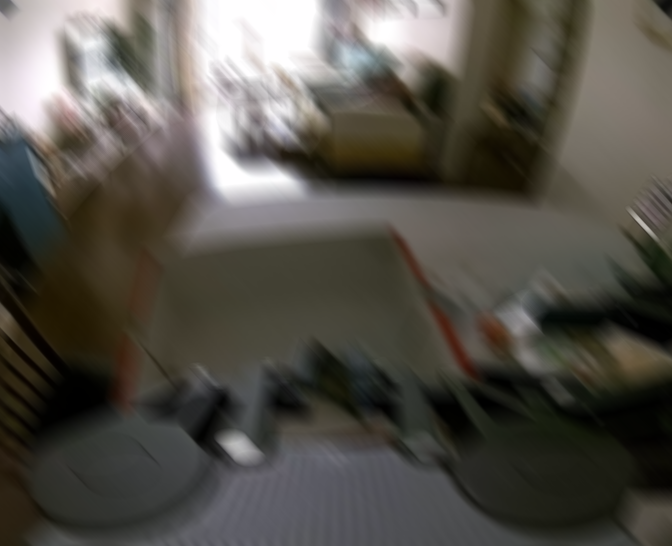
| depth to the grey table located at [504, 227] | 55 cm. |
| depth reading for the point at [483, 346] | 36 cm. |
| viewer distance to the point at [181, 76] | 324 cm. |
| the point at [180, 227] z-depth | 169 cm. |
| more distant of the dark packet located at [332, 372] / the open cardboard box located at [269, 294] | The open cardboard box. |
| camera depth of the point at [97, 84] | 202 cm. |
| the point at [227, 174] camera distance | 218 cm. |
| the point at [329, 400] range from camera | 30 cm. |
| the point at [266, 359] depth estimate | 33 cm. |
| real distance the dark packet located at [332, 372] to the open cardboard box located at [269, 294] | 13 cm. |
